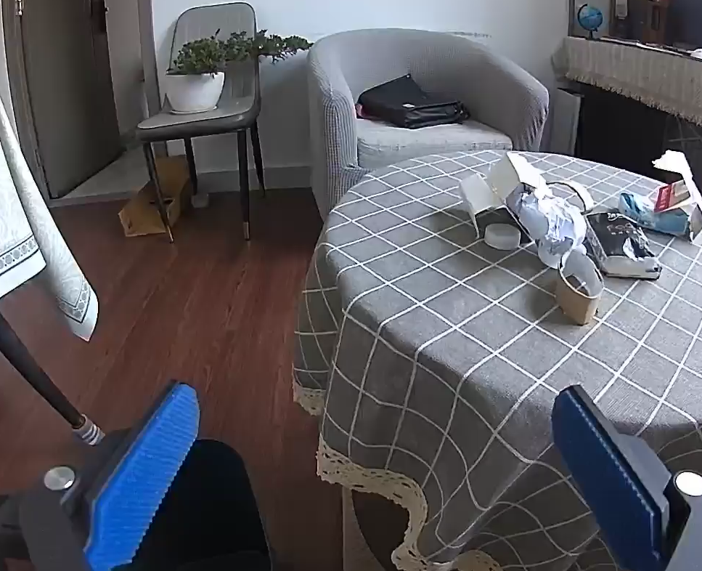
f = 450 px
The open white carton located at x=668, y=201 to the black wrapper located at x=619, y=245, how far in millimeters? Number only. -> 146
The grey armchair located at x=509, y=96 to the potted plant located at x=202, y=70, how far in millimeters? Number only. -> 981
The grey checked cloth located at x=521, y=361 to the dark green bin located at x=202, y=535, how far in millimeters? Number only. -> 570
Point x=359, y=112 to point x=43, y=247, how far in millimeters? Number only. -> 1199
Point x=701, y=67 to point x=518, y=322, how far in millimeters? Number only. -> 1141
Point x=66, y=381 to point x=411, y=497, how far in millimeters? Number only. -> 986
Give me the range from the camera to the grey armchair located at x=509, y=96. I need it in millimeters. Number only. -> 1237
